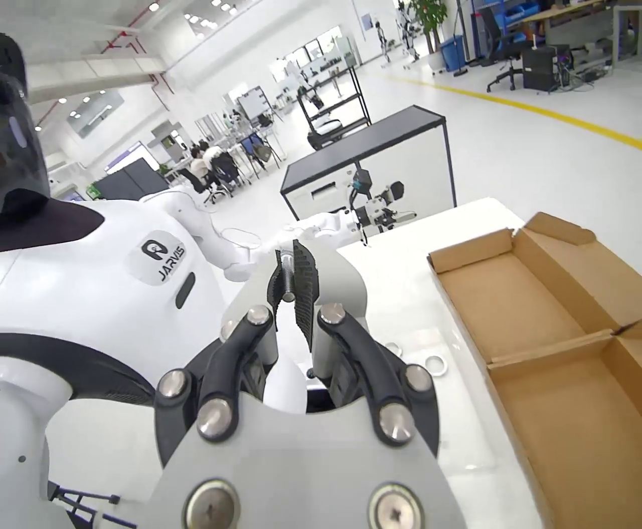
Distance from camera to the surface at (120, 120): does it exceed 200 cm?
Yes
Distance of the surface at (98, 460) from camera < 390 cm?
Yes
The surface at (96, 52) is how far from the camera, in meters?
Estimated at 4.591 m.
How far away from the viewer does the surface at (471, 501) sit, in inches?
I'd estimate 13.4 in.
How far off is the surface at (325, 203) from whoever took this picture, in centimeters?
110.1 cm or so.
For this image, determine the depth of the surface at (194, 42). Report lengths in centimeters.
That's 505.9 cm.
